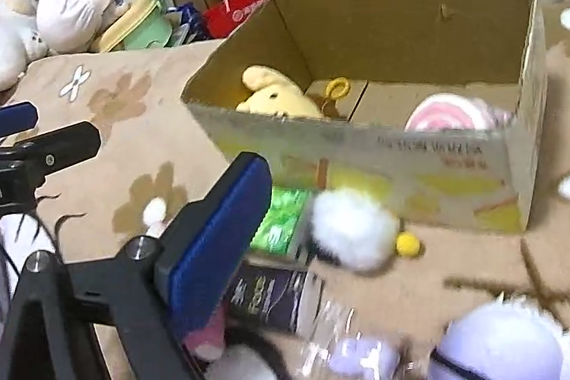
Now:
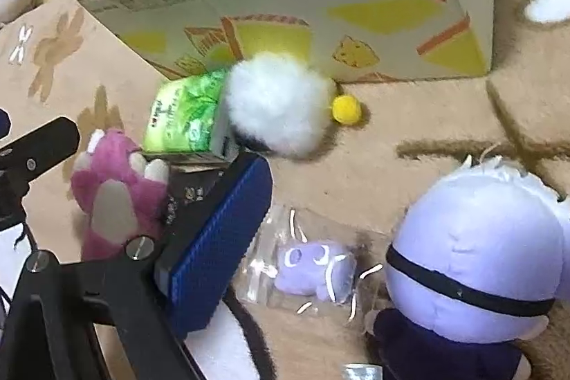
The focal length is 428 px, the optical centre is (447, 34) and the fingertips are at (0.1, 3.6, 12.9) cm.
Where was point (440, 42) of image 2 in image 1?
[492, 209]
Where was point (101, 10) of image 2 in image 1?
[204, 115]
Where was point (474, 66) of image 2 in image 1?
[514, 228]
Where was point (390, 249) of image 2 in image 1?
[434, 350]
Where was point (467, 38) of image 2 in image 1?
[514, 210]
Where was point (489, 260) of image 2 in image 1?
[510, 366]
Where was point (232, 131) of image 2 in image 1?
[308, 242]
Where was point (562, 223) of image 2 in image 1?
[563, 347]
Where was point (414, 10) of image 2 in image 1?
[479, 186]
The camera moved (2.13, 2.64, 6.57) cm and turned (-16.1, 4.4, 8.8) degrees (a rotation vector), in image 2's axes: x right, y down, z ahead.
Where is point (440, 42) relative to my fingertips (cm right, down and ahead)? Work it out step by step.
Match in image 1: (492, 209)
Lens distortion: too large to triangulate
Depth by eye ≈ 19.6 cm
Right of the camera = (x - centre x) * depth / focal length = (440 - 447) * 19.6 / 428 = -0.3 cm
Down from the camera = (y - centre y) * depth / focal length = (42 - 34) * 19.6 / 428 = 0.4 cm
Offset = (right, down, depth) - fingertips = (-0.3, 0.4, 19.6) - (0.1, 3.6, 12.9) = (-0.4, -3.2, 6.7) cm
Between the fingers? no
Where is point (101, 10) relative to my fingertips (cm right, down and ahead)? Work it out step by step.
Match in image 1: (204, 115)
Lens distortion: too large to triangulate
Depth by eye ≈ 19.9 cm
Right of the camera ≈ -21.3 cm
Down from the camera ≈ -1.5 cm
Offset = (right, down, depth) - fingertips = (-21.3, -1.5, 19.9) - (0.1, 3.6, 12.9) = (-21.4, -5.1, 7.0) cm
Between the fingers? no
